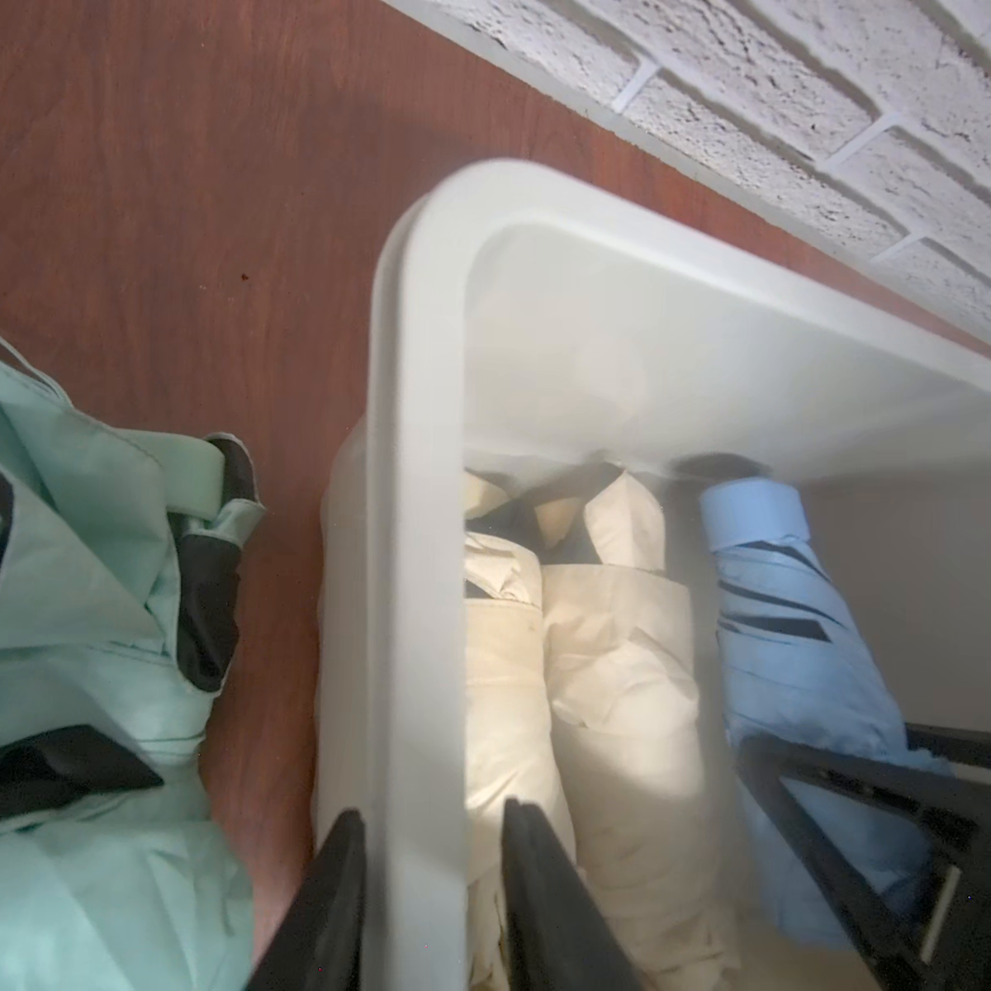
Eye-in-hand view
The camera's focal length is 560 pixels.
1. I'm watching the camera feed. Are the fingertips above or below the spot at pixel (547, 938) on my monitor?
Above.
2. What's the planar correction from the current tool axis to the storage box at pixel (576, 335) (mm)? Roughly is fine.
33 millimetres to the right, 61 millimetres up.
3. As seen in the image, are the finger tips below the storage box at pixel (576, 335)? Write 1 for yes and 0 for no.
1.
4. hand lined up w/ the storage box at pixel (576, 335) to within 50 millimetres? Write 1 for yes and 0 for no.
0
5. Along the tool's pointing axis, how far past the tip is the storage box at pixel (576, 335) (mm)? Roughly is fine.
84 millimetres.
